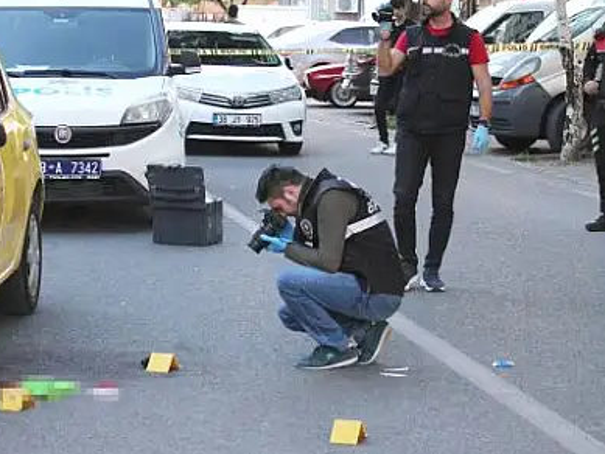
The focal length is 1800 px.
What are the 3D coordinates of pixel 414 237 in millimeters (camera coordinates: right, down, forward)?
(664, 60, 10729)

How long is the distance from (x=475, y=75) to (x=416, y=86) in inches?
14.2

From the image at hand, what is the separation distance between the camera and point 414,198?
10.7m

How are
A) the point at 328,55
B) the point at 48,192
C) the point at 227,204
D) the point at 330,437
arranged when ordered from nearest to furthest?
1. the point at 330,437
2. the point at 48,192
3. the point at 227,204
4. the point at 328,55

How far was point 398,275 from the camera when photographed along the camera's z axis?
325 inches

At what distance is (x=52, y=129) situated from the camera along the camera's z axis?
13.1 metres

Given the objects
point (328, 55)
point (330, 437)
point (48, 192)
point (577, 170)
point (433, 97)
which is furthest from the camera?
point (328, 55)

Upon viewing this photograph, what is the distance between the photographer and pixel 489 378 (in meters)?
8.19

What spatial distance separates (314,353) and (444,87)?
2744 mm

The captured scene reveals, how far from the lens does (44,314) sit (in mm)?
9703

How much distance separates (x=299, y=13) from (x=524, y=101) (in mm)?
36342

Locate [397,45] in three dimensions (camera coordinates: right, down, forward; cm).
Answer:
(56, -108, 1076)

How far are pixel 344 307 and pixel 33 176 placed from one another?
226 cm

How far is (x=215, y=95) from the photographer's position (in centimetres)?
2048

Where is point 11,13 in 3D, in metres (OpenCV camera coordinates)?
(-2.42, -1.78, 14.90)

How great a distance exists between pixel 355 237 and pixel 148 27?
22.8ft

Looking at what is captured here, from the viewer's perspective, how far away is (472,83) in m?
10.8

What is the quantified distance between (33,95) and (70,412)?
642cm

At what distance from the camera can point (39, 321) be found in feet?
31.2

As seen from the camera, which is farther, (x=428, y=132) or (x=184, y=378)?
(x=428, y=132)

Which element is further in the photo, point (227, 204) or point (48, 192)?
point (227, 204)

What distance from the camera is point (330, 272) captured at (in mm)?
8112

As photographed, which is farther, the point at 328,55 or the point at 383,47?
the point at 328,55
